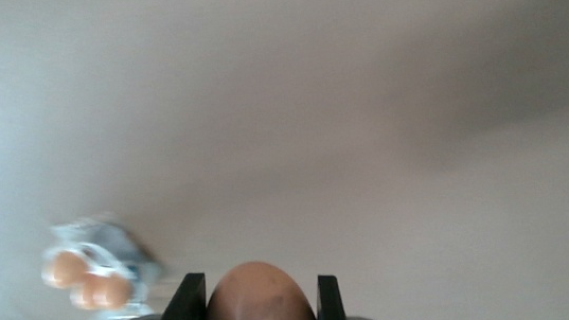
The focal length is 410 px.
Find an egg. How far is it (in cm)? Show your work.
Location: (67, 268)
Edges: (50, 262), (82, 278)
Apparent size = sqrt((82 - 50)^2 + (278 - 262)^2) = 36 px
True size: about 3.9 cm
Depth = focal length * true size / apparent size = 410 * 3.9 / 36 = 44.4 cm
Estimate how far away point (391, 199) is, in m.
0.308
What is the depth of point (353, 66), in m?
0.250
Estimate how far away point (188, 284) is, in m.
0.146
